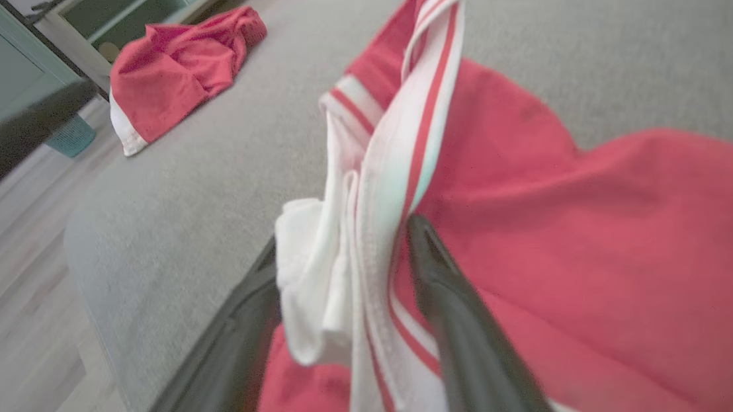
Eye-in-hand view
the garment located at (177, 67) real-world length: 203 millimetres.
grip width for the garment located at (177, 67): 105 millimetres.
